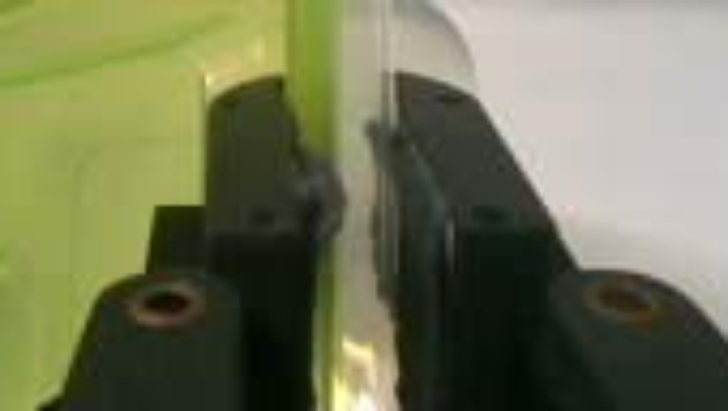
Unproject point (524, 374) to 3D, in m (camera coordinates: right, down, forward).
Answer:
(0.013, 0.014, 0.082)

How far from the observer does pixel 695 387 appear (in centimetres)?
6.6

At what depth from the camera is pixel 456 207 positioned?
0.267ft

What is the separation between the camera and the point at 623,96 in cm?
20.0

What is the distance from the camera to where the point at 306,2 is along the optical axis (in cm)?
11.5

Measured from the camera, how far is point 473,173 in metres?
0.088

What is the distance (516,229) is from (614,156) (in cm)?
12.5

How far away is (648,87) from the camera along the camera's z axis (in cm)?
19.6

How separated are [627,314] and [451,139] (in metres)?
0.027

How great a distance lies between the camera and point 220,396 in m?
0.063

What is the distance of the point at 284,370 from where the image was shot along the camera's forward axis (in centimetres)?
8.2

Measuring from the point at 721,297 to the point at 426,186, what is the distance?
105 mm

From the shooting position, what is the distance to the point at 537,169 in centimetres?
21.0

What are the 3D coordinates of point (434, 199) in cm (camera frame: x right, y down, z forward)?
(0.6, -0.1, 8.5)

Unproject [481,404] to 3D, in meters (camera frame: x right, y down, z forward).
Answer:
(0.010, 0.017, 0.084)
